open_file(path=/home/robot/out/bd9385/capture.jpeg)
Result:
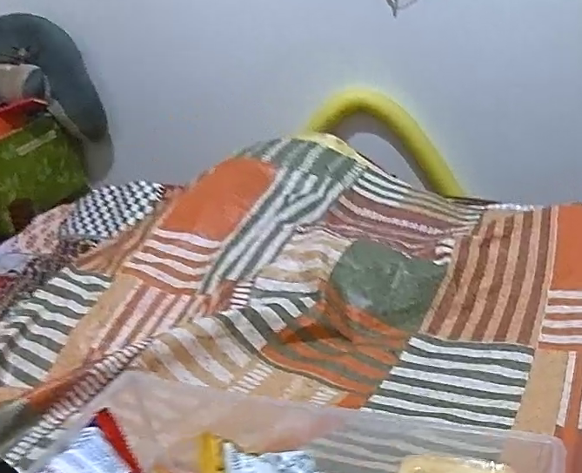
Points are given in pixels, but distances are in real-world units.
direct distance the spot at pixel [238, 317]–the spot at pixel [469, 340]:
0.224 m.
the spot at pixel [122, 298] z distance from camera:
0.633 m.
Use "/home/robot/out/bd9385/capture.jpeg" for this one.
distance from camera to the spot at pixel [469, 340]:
0.499 m.
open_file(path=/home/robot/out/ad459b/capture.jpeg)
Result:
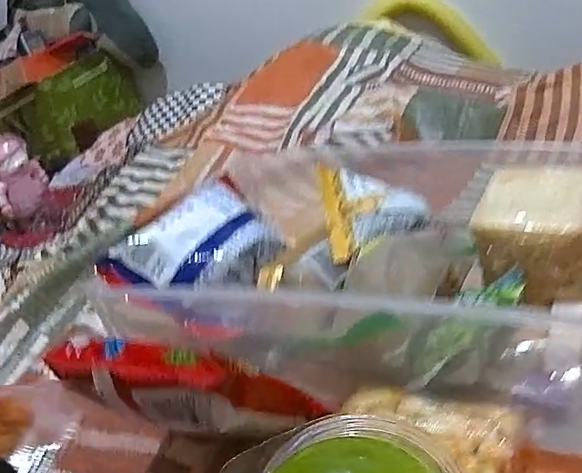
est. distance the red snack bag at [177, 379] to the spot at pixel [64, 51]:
1.742 m.
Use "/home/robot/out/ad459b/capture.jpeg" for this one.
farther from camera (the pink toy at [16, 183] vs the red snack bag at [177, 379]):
The pink toy.
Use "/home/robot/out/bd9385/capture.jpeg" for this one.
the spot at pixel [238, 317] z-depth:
0.492 m.
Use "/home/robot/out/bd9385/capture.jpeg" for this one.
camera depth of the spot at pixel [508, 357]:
0.459 m.
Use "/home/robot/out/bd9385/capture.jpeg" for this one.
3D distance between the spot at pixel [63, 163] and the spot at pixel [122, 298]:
1.262 m.
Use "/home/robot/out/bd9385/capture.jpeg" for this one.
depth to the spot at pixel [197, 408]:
0.294 m.
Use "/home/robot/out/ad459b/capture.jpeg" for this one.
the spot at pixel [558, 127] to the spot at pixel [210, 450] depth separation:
0.343 m.
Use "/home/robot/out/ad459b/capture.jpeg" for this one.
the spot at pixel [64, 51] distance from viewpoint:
1.600 m.
